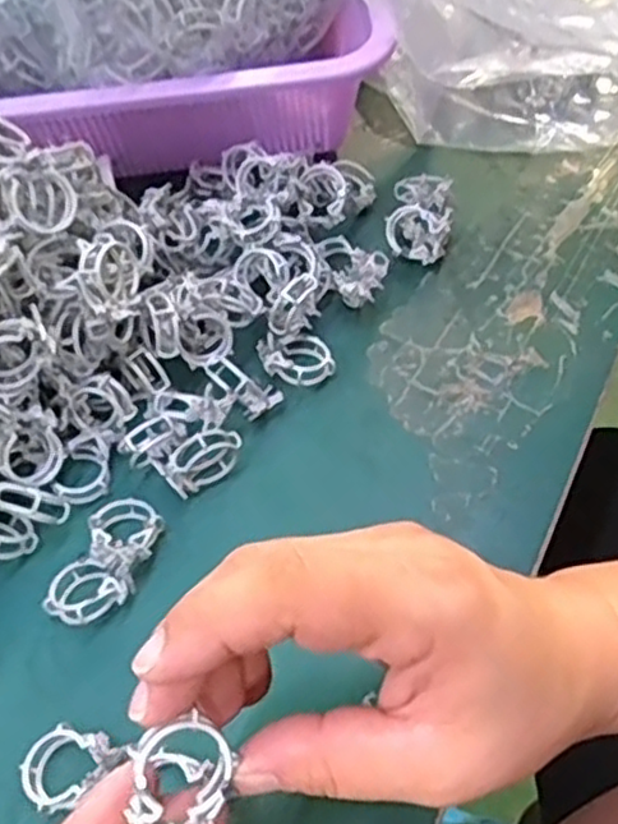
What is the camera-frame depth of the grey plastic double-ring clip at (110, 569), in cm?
31.9
